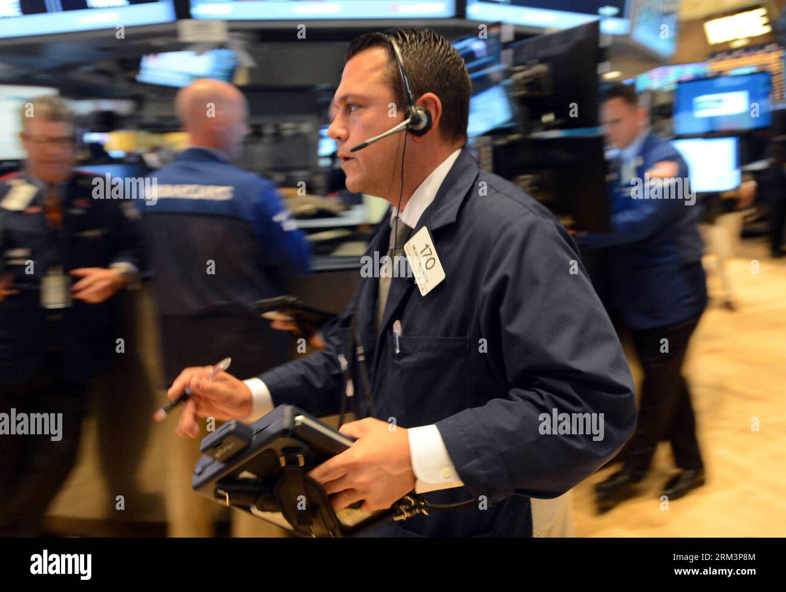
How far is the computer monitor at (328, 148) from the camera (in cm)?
394.1
